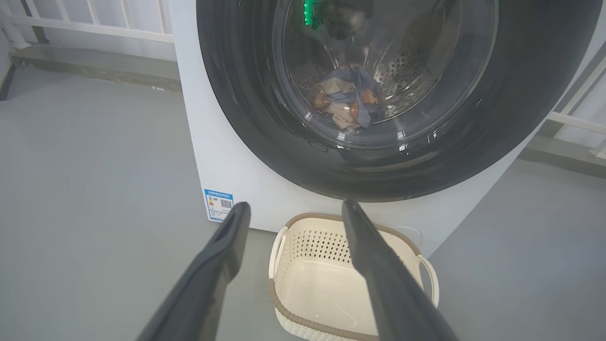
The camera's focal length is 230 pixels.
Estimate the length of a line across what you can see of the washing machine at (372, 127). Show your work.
Real size ~ 52.5 cm
Opposite edges: (190, 127), (537, 127)
Apparent size = 537 - 190 = 347 px
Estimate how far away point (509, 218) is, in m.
0.750
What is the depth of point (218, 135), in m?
0.409
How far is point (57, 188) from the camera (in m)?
0.583
